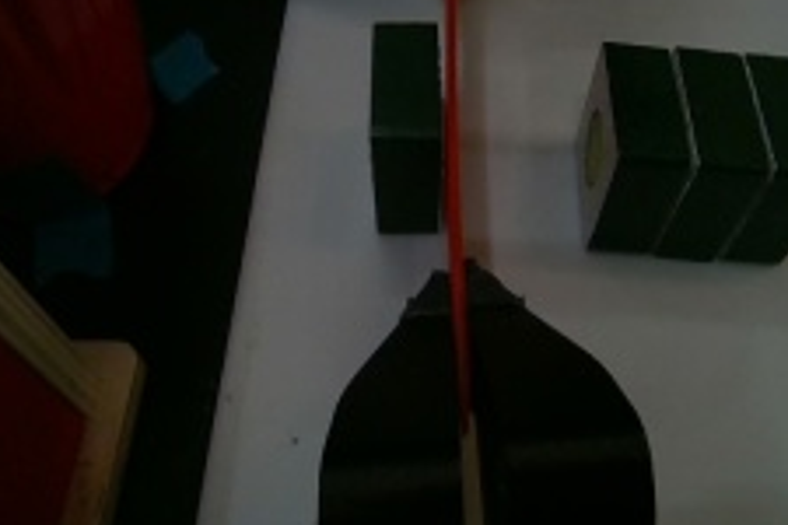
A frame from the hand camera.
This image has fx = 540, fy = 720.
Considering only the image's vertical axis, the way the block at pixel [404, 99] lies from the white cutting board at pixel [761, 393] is up.
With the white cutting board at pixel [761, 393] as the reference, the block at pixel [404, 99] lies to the left in the picture.
